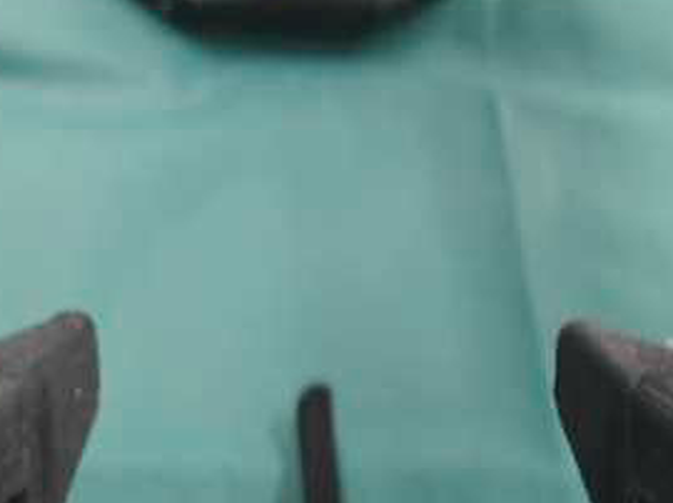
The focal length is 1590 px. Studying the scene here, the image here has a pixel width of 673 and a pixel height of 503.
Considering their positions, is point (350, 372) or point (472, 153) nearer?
point (350, 372)

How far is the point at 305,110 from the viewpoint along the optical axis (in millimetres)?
733

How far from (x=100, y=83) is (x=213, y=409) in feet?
0.778

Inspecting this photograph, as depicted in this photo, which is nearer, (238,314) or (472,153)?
(238,314)

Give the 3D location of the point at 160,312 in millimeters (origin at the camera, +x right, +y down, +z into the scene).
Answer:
(-66, 23, 592)

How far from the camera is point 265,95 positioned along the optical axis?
74.2cm

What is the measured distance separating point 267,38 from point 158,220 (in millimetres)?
175

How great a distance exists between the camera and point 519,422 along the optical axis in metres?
0.546

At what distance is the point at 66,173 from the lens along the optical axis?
26.46 inches

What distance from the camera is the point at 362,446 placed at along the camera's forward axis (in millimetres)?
531

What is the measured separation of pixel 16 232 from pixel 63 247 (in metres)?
0.022

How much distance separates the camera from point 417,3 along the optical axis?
0.805 m

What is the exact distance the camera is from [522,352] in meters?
0.583

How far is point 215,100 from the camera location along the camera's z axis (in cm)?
73.4

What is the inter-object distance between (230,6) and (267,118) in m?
0.073

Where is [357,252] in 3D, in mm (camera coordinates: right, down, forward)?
(8, 1, 635)

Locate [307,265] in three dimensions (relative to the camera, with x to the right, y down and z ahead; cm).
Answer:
(-1.1, 0.5, 62.6)

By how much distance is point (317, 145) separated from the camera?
0.706 meters

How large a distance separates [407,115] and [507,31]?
9.4cm

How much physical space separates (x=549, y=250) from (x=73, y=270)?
0.626ft
